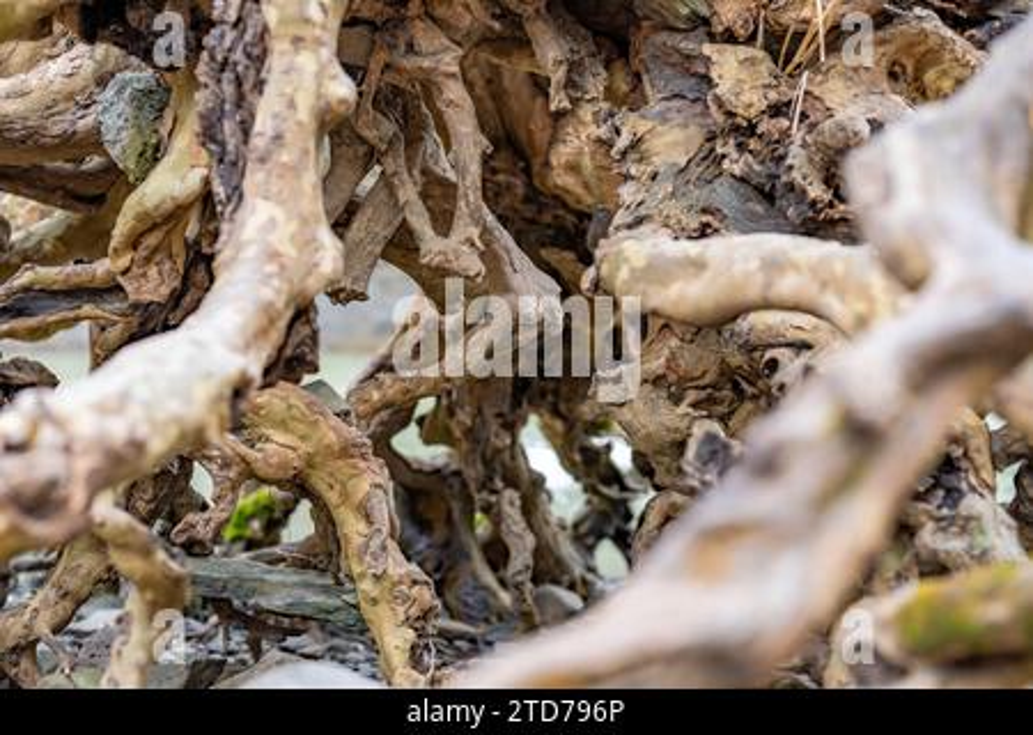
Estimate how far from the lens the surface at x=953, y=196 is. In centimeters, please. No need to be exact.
179cm
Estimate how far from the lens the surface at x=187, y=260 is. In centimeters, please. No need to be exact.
259cm
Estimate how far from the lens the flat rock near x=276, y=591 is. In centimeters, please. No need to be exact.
299cm
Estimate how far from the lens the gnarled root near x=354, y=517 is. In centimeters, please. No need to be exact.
264cm
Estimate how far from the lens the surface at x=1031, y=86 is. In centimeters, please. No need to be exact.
192cm
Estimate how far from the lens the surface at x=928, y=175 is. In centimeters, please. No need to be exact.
179cm
